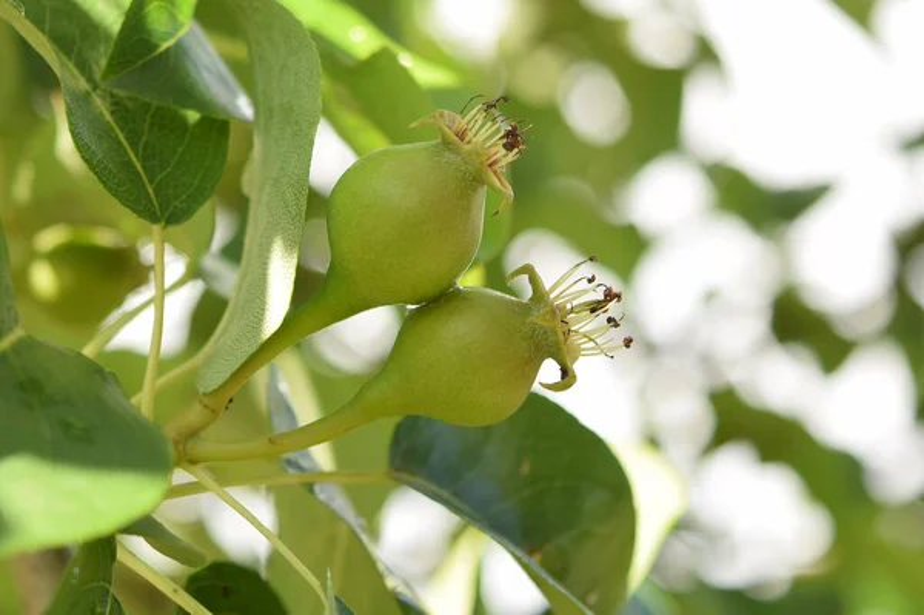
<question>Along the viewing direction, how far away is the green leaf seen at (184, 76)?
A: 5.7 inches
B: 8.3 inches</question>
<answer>B</answer>
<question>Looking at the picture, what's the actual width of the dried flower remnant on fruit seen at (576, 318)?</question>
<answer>0.5 inches.</answer>
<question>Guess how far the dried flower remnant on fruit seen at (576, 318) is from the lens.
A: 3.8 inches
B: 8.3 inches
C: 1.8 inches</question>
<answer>B</answer>
